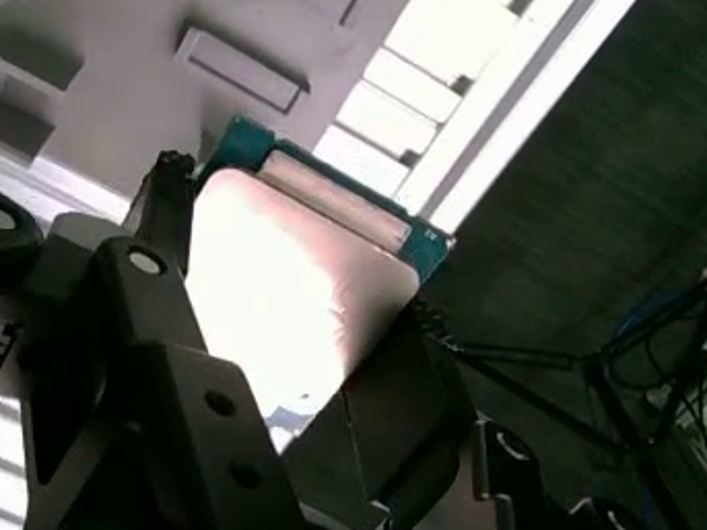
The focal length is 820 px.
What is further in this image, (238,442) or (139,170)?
(139,170)

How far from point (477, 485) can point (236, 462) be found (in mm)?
43

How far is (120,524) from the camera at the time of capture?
0.237 feet

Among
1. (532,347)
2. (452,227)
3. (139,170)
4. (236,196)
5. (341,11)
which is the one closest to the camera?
(236,196)

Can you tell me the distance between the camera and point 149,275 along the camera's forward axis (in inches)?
4.06

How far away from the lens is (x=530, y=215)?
4.400ft

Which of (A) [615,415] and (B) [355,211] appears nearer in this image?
(B) [355,211]

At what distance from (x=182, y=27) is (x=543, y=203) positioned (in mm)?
1049

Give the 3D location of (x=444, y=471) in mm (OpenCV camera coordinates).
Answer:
(13, 31, 123)

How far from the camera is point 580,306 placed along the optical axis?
143.0cm

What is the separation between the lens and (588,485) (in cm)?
162.5

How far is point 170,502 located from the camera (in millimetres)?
73

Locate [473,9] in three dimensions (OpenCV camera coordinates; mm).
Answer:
(49, -107, 364)

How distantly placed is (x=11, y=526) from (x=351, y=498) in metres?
1.16

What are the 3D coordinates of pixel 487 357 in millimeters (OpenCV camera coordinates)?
(219, 156, 1400)

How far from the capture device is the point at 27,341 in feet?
0.33

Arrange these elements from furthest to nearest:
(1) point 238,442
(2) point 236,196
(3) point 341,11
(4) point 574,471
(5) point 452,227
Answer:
1. (4) point 574,471
2. (5) point 452,227
3. (3) point 341,11
4. (2) point 236,196
5. (1) point 238,442

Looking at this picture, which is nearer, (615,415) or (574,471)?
(615,415)

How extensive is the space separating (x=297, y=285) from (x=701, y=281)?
1333 mm

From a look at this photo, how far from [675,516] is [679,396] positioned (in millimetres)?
179

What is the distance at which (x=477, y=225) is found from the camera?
134.1 cm

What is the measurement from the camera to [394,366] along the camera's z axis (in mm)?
147

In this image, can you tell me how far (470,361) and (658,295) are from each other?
1.082 feet
